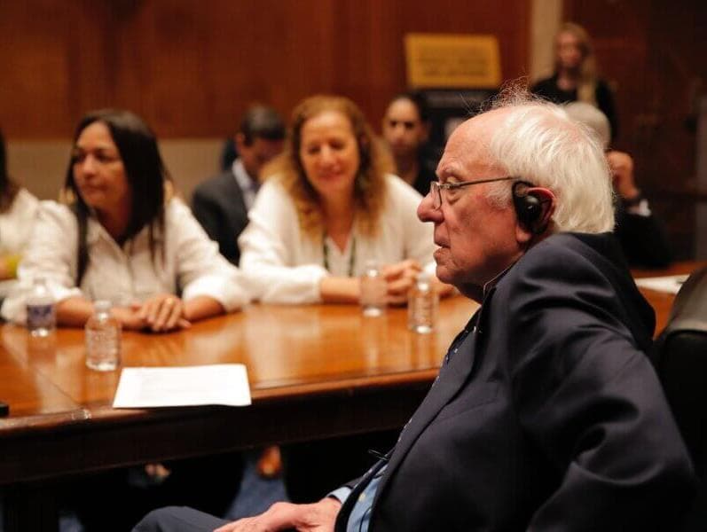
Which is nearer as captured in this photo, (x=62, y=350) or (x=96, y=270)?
(x=62, y=350)

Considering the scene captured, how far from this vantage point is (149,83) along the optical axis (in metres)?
5.68

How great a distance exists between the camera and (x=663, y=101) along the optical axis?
23.3 feet

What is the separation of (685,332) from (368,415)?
96 cm

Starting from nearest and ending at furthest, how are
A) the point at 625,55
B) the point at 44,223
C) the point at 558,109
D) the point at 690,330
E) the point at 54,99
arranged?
the point at 690,330
the point at 558,109
the point at 44,223
the point at 54,99
the point at 625,55

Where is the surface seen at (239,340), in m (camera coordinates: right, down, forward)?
(-0.28, 0.18, 2.36)

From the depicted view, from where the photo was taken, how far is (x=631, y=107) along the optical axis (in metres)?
7.05

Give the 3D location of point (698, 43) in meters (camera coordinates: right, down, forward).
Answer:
(2.58, -1.66, 7.17)

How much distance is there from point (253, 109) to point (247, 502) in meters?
2.11

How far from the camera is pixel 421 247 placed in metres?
3.18

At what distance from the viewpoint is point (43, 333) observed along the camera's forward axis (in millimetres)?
2438

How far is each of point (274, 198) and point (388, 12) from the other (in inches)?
141

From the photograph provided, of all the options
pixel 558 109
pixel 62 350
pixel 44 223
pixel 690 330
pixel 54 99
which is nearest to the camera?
pixel 690 330

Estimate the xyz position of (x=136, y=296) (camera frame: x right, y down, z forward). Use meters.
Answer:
(-0.64, 0.09, 2.82)

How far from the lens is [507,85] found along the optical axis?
1.68m

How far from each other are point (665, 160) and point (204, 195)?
4356 mm

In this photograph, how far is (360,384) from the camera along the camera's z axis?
199cm

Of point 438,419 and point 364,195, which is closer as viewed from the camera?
point 438,419

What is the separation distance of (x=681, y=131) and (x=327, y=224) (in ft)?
15.9

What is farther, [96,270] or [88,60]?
[88,60]

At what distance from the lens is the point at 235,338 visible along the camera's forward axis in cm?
238

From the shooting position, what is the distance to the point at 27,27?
5.37 meters

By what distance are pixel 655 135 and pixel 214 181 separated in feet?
13.9
